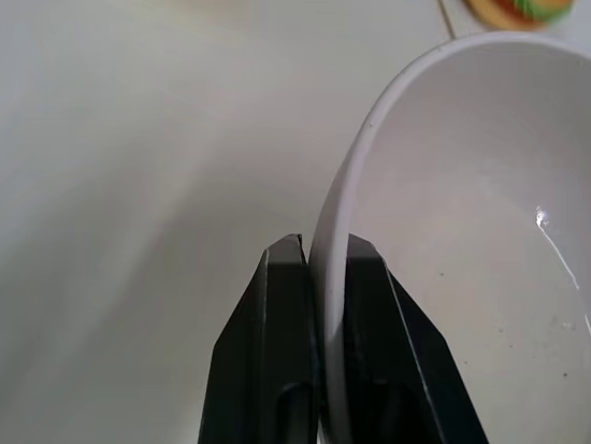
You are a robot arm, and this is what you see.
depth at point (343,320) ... 2.7 in
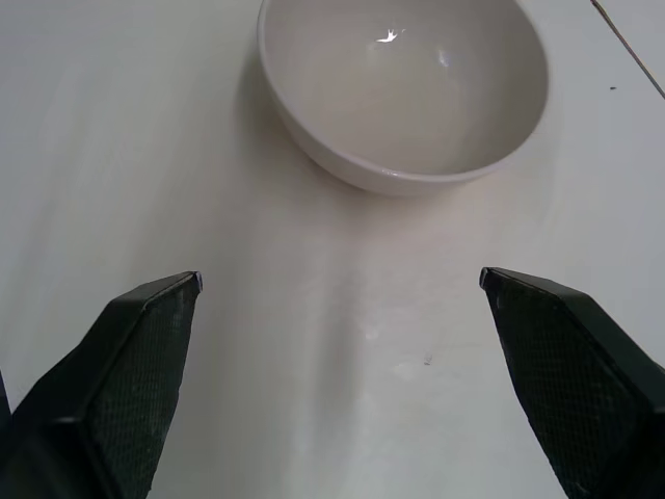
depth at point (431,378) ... 7.9 in
